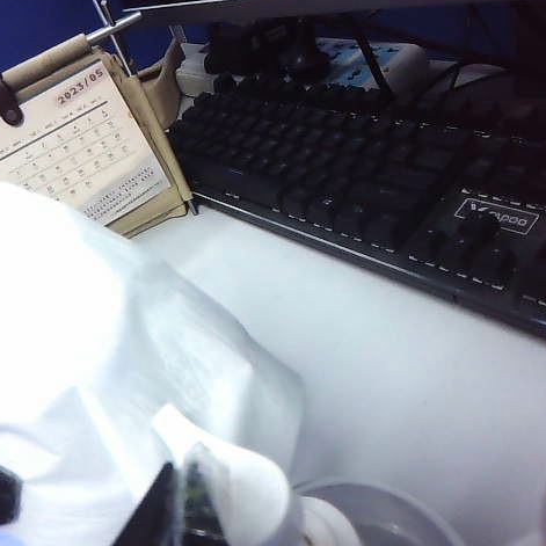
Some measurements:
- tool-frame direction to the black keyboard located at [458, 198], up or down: down
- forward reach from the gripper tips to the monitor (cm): 39
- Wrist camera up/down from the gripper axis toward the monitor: up
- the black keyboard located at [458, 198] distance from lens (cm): 31
